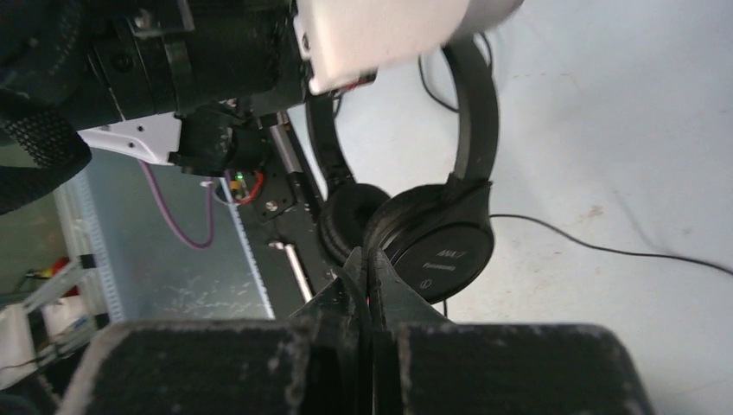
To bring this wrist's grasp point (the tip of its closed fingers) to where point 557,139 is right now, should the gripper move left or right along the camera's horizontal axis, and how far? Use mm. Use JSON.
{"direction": "right", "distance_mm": 187}

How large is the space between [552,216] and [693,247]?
114 millimetres

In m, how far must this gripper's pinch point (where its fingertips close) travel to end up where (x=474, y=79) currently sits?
0.093

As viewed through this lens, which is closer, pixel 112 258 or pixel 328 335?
pixel 328 335

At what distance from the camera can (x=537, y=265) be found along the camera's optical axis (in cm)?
37.5

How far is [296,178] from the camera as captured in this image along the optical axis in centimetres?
50.8

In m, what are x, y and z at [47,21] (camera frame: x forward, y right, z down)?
(0.094, -0.082, -0.048)

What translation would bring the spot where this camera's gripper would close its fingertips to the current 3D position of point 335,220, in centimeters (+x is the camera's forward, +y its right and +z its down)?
(11.6, -2.3, -0.9)

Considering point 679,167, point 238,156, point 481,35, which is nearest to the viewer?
point 679,167

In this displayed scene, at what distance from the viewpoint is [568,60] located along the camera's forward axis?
1.191 feet

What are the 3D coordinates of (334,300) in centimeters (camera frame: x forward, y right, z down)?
(8.9, -0.8, 2.2)

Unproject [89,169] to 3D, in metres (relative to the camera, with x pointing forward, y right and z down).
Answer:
(0.743, -0.566, -0.079)

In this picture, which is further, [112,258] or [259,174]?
[112,258]

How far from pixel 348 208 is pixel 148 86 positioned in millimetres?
168

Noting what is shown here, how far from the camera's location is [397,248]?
0.603 ft

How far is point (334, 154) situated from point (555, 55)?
252 millimetres

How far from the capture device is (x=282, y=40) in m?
0.133

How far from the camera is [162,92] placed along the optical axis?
12.4 cm

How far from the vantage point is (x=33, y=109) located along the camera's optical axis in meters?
0.106

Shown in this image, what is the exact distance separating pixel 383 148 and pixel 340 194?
0.629ft

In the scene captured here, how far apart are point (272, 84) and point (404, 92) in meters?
0.319

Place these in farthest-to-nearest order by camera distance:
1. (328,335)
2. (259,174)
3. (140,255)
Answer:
(140,255)
(259,174)
(328,335)

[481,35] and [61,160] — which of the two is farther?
[481,35]

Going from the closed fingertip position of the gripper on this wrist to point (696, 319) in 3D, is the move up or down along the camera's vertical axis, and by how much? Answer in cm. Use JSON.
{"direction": "down", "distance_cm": 7.9}

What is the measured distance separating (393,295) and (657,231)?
34.7 centimetres

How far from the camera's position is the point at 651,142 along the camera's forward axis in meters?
0.333

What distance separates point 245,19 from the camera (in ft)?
0.408
